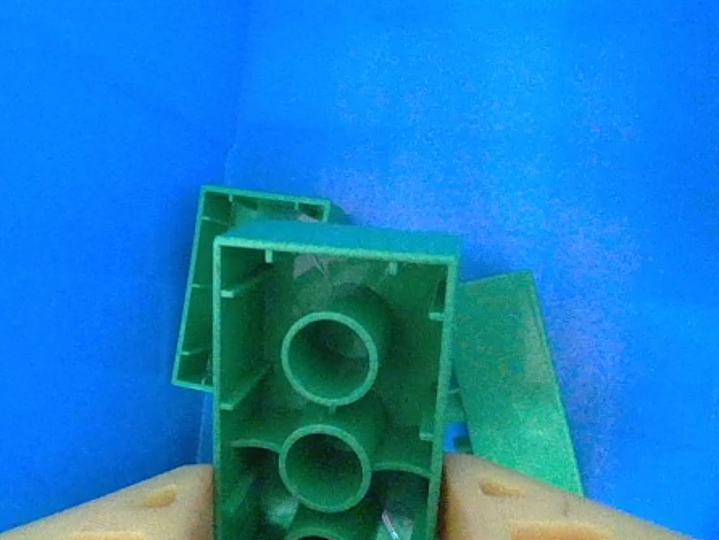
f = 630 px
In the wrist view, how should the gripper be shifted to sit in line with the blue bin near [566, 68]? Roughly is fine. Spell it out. Six centimetres to the right; five centimetres up.
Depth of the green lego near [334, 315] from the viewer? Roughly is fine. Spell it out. Eight centimetres.
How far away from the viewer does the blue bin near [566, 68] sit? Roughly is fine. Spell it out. Fifteen centimetres.
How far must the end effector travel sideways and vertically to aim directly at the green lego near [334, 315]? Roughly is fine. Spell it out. Zero centimetres to the right; three centimetres up.
